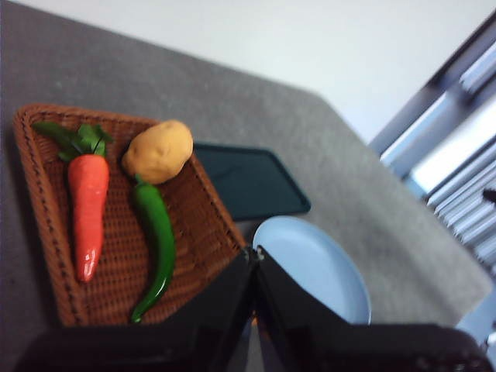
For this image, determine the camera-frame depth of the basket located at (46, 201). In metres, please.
0.301 metres.

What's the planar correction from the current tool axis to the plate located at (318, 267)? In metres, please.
The in-plane displacement from the gripper axis to the plate located at (318, 267) amounts to 0.098 metres right and 0.237 metres down.

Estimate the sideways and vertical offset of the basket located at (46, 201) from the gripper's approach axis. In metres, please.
Shift 0.177 metres left and 0.047 metres down.

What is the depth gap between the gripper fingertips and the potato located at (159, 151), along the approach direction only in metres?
Roughly 0.298 metres.

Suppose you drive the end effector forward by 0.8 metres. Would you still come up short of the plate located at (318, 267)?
No.

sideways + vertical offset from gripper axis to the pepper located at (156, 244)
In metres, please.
Move the gripper 0.103 metres left and 0.115 metres down.

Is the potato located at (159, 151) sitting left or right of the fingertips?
For the potato located at (159, 151), it's left.

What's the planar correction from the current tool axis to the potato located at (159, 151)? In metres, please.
Shift 0.113 metres left and 0.036 metres down.

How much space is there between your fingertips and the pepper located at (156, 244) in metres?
roughly 0.269 metres

